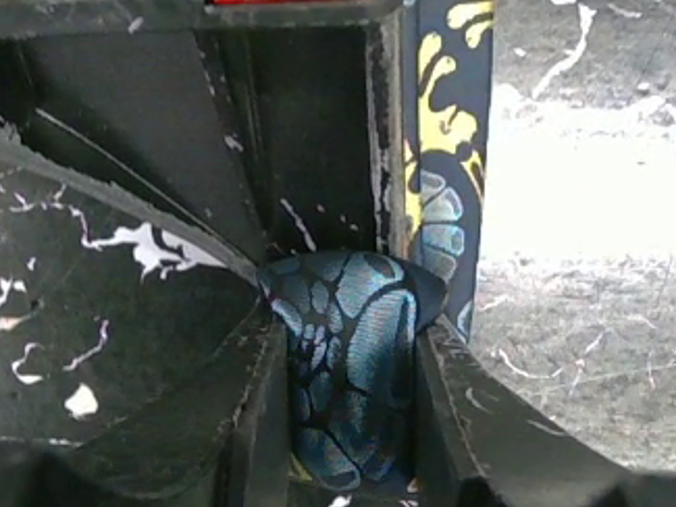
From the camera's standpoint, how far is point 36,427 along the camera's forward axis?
0.176m

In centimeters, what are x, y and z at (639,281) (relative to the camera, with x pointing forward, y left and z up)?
(17.0, -6.4, -0.6)

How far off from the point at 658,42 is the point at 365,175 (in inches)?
3.27

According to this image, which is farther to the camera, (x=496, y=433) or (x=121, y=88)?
(x=121, y=88)

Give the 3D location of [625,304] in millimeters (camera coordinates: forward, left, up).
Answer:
(170, -61, -11)

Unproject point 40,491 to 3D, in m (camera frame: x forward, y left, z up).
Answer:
(0.034, 0.012, -0.010)

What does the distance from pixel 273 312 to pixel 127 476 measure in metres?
0.064

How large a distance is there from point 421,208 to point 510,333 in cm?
3.3

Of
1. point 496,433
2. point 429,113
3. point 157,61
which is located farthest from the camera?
point 429,113

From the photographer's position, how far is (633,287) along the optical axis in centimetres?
17.0

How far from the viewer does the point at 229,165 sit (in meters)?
0.126

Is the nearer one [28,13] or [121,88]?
[28,13]

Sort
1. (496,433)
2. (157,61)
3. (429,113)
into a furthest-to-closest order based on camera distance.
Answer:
1. (429,113)
2. (157,61)
3. (496,433)

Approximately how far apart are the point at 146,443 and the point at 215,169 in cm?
5.5

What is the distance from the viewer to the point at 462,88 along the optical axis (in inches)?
6.47

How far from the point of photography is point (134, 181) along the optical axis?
0.425 ft

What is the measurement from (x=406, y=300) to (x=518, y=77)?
65 millimetres

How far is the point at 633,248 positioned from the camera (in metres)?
0.170

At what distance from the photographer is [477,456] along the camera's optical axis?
0.263ft

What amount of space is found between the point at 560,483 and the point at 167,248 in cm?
11.8

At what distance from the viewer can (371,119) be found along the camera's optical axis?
0.383 ft

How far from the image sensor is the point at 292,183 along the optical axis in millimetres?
129
